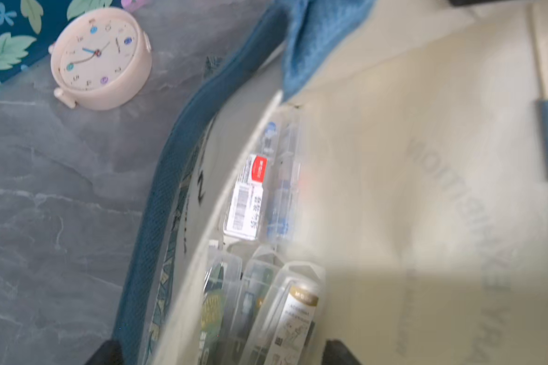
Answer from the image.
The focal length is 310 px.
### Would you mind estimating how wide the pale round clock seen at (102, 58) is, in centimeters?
13.3cm or so.

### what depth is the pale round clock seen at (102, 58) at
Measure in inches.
Approximately 15.8in.

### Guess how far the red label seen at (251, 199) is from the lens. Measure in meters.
0.319m from the camera.

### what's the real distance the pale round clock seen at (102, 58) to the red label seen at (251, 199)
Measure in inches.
I'd say 10.2in.

